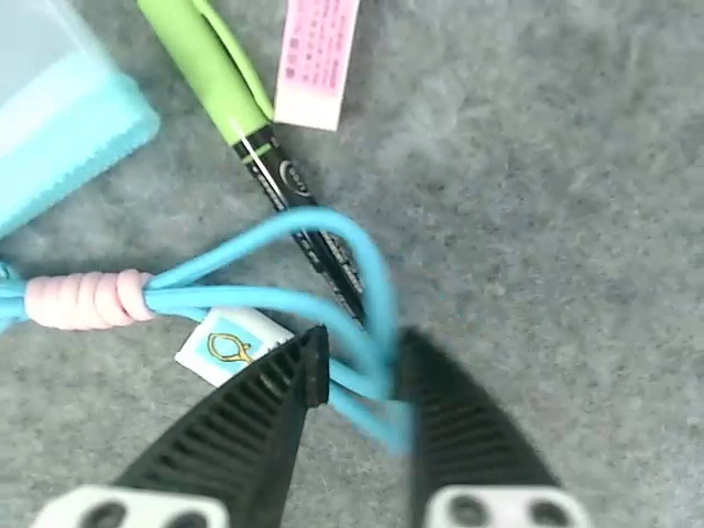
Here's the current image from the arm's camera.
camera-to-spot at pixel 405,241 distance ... 14.0 centimeters
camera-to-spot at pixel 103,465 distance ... 15.4 centimeters
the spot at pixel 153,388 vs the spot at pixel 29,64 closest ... the spot at pixel 29,64
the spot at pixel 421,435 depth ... 9.4 centimeters
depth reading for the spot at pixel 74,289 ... 12.6 centimeters
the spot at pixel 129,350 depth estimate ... 14.4 centimeters
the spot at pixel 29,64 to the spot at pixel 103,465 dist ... 11.6 centimeters
